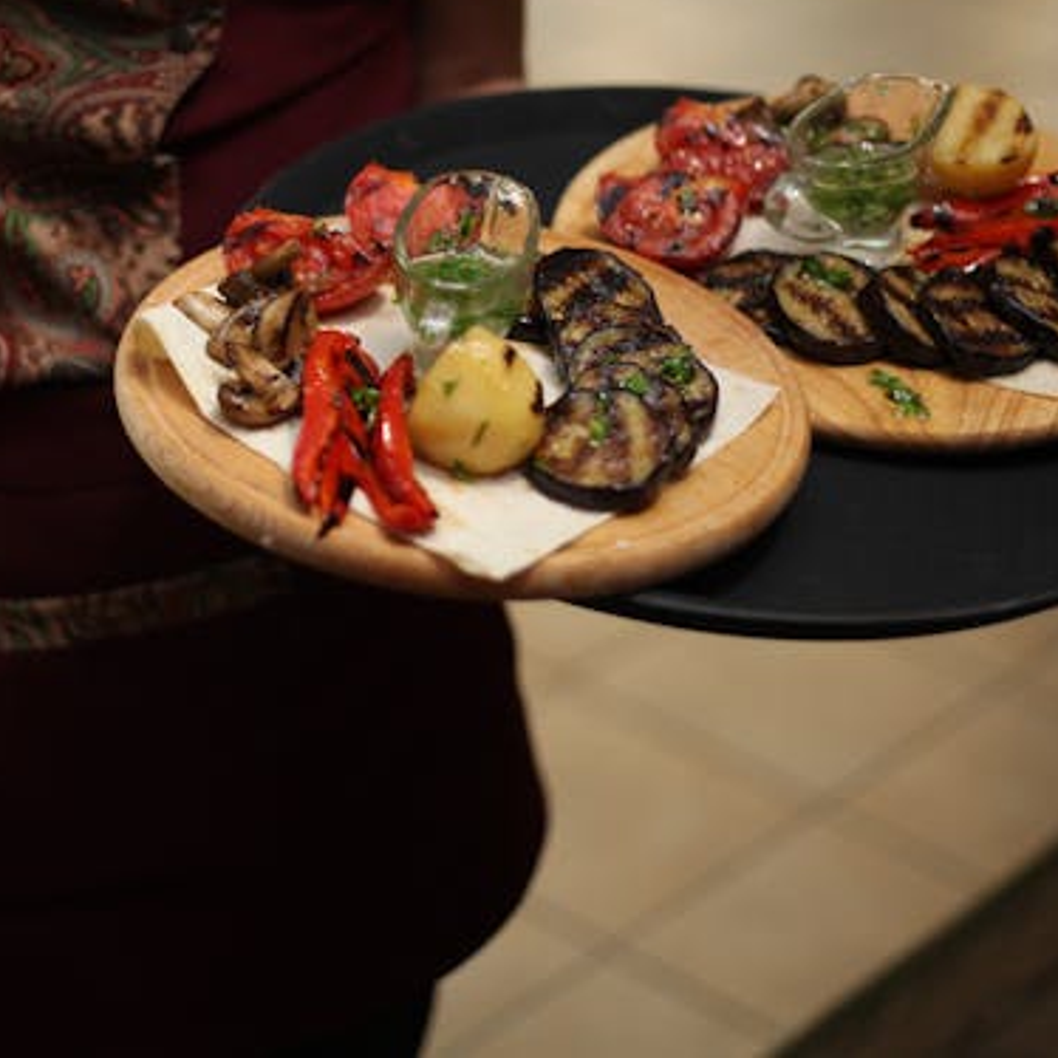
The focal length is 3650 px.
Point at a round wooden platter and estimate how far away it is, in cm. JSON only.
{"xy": [420, 570], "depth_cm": 135.5}
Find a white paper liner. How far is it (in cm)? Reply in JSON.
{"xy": [459, 502], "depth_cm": 139.3}
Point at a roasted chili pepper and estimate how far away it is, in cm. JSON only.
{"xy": [1031, 216], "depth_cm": 159.4}
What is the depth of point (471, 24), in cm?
176.3
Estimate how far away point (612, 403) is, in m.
1.416
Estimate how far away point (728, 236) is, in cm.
159.9
